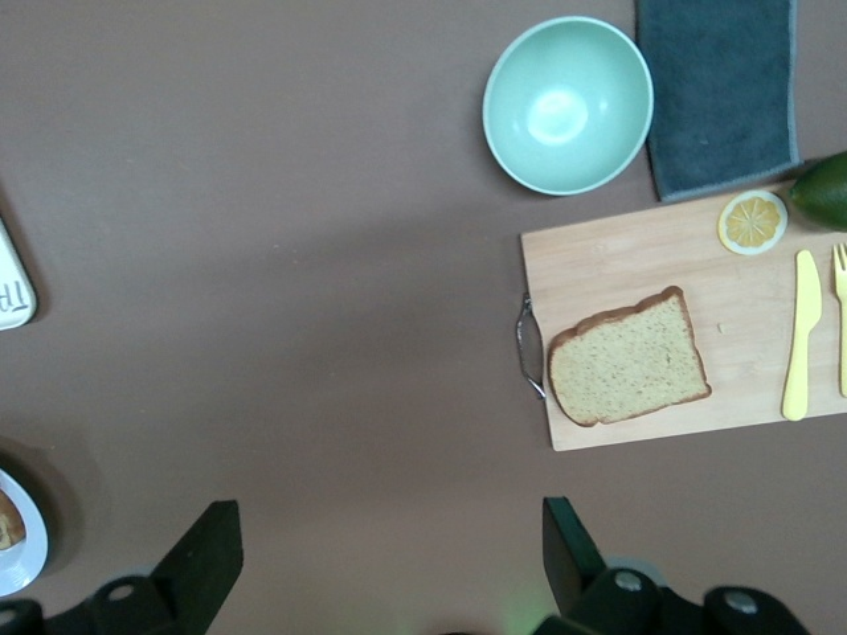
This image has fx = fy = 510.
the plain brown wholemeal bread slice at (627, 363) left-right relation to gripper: Right
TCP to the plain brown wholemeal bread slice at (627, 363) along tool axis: 0.336 meters
